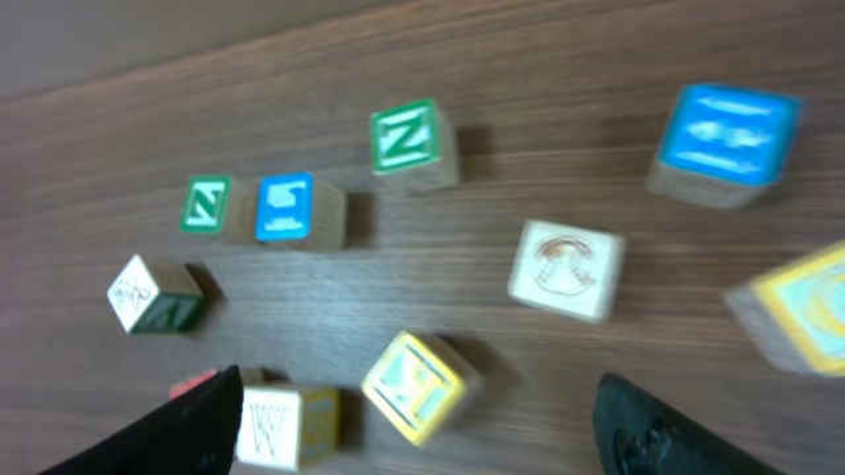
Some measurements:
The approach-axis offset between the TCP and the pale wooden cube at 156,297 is 0.11 meters.
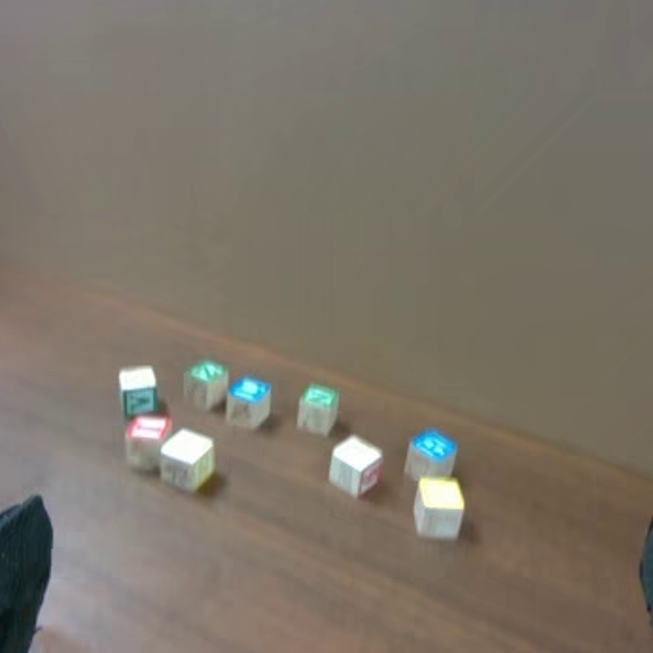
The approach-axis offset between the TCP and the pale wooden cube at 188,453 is 0.31 meters.
